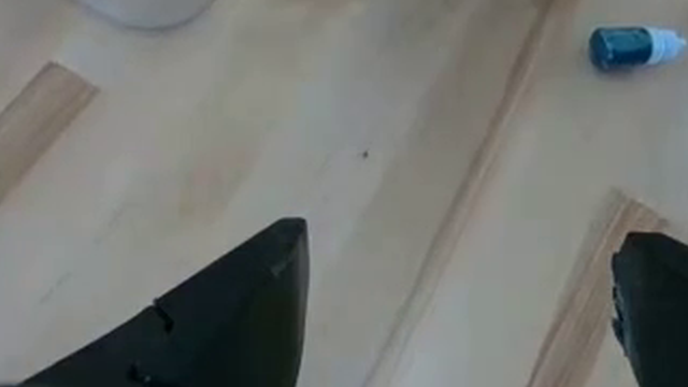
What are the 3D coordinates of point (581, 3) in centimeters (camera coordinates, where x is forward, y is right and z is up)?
(32.7, 11.7, 9.3)

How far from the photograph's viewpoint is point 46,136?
26.3cm

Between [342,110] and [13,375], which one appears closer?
[13,375]

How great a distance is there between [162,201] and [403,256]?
93 millimetres

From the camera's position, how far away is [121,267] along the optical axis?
25.5 cm

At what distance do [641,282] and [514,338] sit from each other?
184 mm

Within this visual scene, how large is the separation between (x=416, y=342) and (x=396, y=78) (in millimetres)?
109

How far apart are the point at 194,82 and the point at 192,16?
0.030m

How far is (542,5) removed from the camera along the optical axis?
322 mm

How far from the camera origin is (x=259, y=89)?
11.16 inches

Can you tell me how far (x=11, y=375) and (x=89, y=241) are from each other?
0.157 feet

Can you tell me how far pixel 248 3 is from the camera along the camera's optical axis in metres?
0.294

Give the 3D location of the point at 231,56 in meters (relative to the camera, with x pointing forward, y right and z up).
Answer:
(0.285, -0.045, 0.056)

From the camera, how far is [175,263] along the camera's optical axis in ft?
0.847

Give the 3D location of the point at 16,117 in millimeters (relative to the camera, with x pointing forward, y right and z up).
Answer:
(263, -119, 28)

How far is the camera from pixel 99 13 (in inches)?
11.06

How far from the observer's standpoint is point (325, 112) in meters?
0.286

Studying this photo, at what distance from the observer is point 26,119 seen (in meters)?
0.264

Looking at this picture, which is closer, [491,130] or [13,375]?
[13,375]

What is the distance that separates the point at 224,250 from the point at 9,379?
7.8cm
